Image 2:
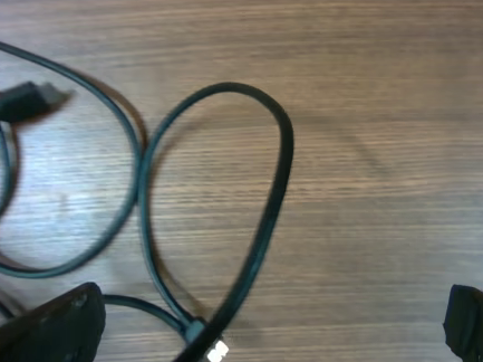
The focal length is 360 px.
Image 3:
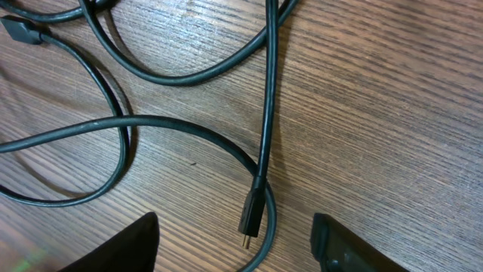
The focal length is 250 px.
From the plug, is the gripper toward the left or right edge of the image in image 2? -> Right.
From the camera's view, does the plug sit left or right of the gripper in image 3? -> Left.
